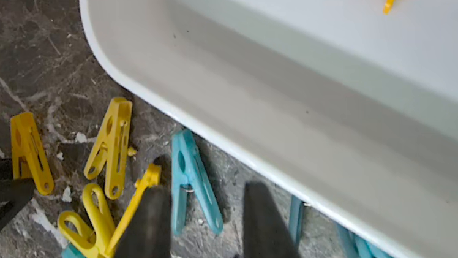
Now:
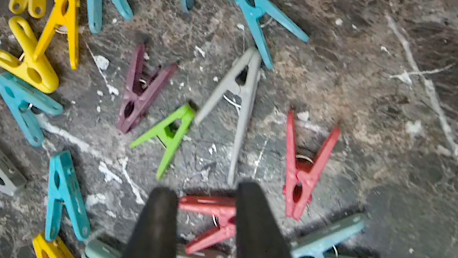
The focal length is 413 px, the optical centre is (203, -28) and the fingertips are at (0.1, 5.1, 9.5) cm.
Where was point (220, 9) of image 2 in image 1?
[334, 254]
